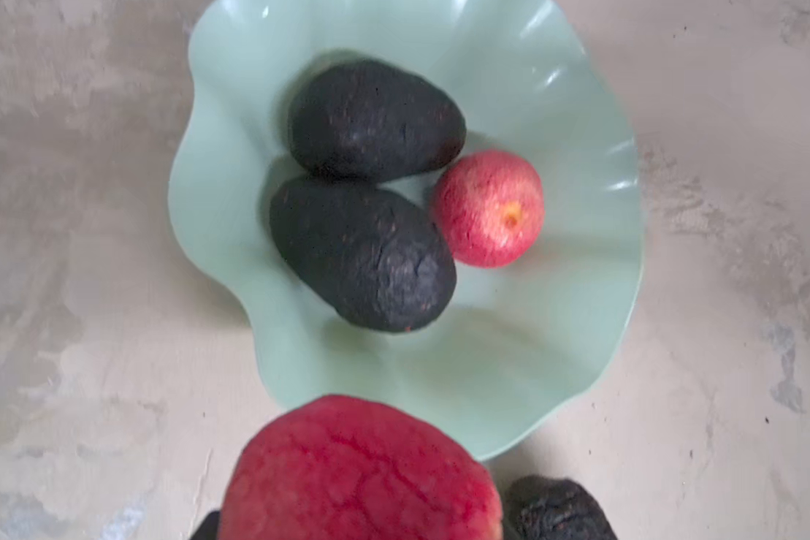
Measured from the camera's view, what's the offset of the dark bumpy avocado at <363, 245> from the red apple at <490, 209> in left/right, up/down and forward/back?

2.4 inches left / 0.7 inches down / 1.2 inches back

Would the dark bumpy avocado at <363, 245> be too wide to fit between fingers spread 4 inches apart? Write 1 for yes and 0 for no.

0

